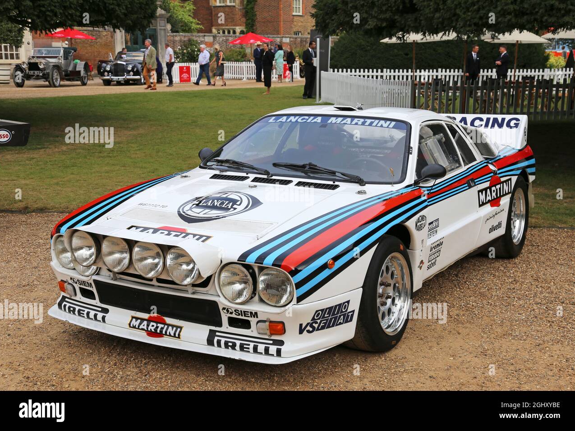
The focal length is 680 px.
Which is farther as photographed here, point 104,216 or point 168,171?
point 168,171

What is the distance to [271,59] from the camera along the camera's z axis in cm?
2555

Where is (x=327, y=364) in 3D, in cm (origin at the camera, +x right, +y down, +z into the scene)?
(26, 98, 448)

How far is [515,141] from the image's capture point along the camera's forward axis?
23.7ft

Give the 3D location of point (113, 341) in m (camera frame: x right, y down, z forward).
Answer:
(-1.22, 0.89, 4.79)

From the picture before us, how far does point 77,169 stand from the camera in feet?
39.8

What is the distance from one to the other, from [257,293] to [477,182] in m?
2.86

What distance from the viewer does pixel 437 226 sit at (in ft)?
17.3

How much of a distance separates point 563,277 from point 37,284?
4.84 meters

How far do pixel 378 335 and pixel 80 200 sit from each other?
6.29 meters

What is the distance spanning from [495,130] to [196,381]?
464 cm

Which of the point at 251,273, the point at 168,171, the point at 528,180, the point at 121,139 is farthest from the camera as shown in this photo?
the point at 121,139

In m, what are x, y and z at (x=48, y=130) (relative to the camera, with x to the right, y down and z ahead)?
(-5.75, -2.05, 16.41)

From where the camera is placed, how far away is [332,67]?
29.5 m

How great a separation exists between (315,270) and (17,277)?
354 cm

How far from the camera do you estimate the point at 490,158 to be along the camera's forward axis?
6.59 meters

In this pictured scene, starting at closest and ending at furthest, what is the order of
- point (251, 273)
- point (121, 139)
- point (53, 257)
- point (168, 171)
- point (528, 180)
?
1. point (251, 273)
2. point (53, 257)
3. point (528, 180)
4. point (168, 171)
5. point (121, 139)

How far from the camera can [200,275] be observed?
4.01 metres

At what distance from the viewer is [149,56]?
2581 centimetres

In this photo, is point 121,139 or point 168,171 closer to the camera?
point 168,171

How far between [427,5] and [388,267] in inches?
337

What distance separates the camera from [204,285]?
4.06m

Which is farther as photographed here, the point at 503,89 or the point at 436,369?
the point at 503,89
